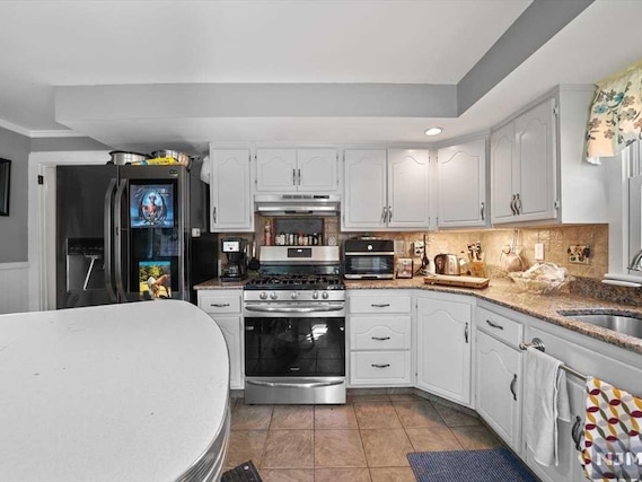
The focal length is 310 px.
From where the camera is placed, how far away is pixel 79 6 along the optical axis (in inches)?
56.8

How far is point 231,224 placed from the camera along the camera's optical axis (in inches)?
104

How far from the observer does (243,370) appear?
2397 mm

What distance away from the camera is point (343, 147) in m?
2.67

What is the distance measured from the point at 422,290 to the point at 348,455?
1211mm

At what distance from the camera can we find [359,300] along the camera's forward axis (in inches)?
95.0

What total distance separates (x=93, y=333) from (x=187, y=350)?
1.14ft

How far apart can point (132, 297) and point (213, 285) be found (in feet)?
1.91

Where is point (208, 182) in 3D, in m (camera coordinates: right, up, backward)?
(-0.98, 0.51, -2.69)

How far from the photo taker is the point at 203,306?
2405 mm

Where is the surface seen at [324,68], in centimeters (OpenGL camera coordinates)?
(2, 109, -196)

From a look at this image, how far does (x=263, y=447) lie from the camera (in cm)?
188

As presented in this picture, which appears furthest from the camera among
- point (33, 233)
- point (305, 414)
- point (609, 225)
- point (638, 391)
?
point (33, 233)

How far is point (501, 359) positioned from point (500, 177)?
1.25m

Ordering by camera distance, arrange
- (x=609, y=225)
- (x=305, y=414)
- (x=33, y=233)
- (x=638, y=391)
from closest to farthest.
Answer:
(x=638, y=391)
(x=609, y=225)
(x=305, y=414)
(x=33, y=233)

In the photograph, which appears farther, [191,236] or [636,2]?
[191,236]

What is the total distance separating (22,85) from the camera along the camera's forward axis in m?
2.09

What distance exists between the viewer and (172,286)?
2.34 metres

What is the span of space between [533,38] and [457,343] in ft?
5.98

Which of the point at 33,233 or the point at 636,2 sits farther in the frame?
the point at 33,233

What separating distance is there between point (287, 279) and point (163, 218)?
106 cm

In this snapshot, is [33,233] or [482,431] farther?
[33,233]

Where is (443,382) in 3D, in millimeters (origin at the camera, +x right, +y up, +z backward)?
(898, -1029, -2265)
